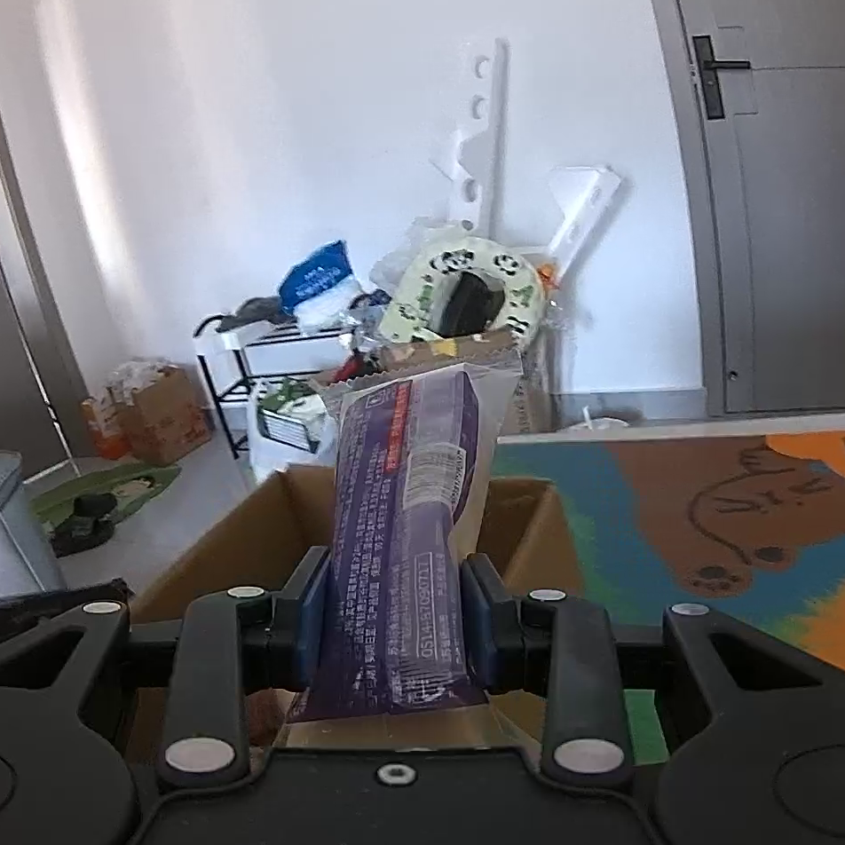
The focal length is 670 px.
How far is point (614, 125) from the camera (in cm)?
164.5
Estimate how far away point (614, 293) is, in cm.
186.2
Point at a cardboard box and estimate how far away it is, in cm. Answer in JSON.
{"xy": [162, 419], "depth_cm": 249.7}
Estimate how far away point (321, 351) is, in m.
2.13
